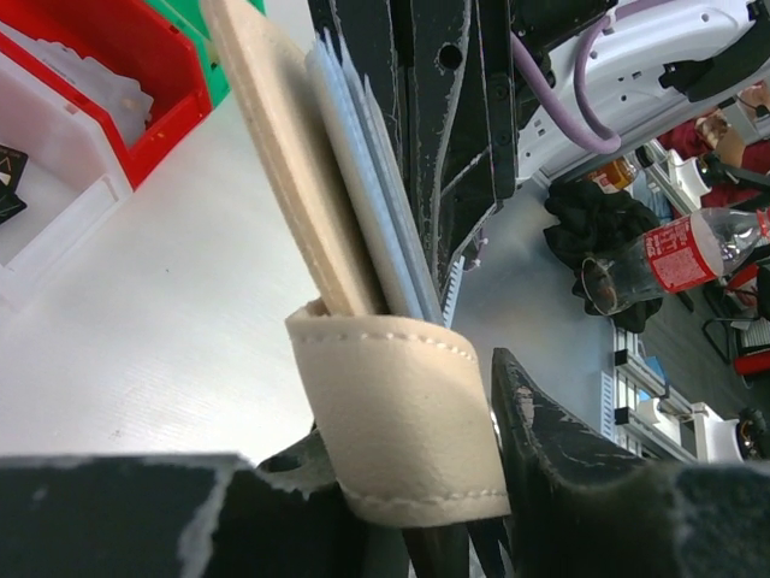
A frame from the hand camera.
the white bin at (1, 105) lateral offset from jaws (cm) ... left by 31.0
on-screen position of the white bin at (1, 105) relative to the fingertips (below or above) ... above
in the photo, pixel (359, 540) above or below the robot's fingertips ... below
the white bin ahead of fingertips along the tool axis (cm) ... 24.2
